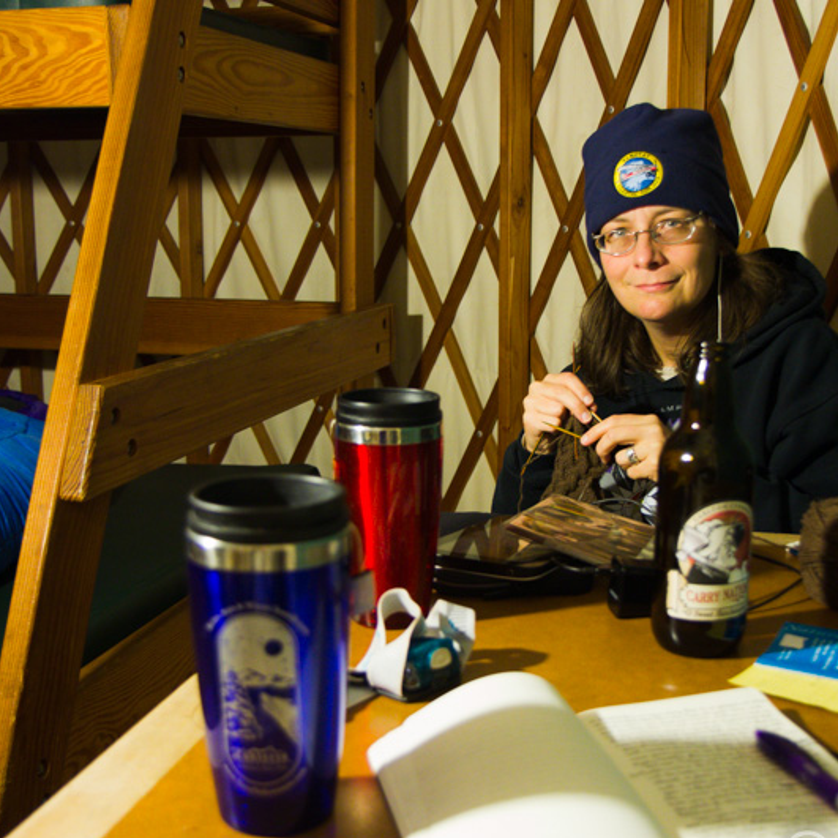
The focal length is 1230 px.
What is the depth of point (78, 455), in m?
1.188
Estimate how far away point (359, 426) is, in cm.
86.0
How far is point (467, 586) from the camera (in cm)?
95.8
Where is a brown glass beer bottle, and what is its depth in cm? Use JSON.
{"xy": [704, 520], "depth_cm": 79.1}
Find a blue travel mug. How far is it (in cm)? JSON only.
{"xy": [272, 644], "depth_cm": 60.7}
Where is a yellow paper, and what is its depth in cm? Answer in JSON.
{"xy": [811, 690], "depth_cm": 78.5}
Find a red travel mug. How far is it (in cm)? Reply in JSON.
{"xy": [390, 485], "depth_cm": 87.2}
